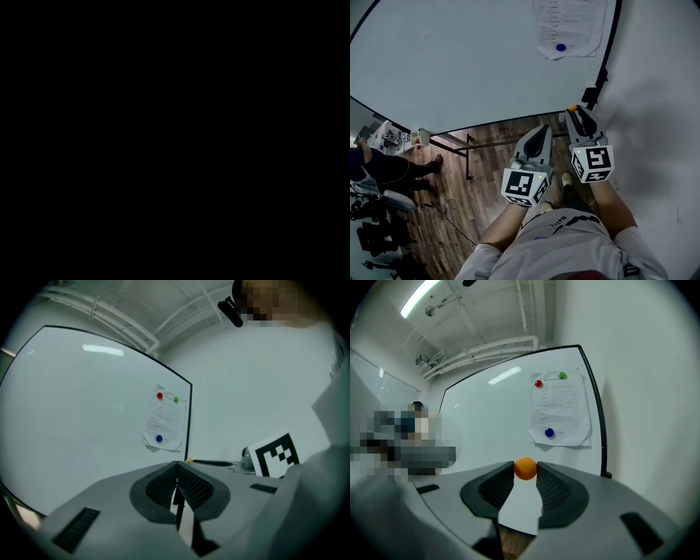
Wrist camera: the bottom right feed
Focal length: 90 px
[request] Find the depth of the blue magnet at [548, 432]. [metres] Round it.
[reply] Maybe 0.28m.
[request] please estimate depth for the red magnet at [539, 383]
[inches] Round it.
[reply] That's 13in.
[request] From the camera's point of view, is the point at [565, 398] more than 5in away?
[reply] Yep
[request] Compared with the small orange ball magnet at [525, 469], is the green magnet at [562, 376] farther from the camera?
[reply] Yep
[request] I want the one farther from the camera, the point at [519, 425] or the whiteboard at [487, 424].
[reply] It would be the whiteboard at [487, 424].
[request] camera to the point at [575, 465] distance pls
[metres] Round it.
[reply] I'd say 0.24m.
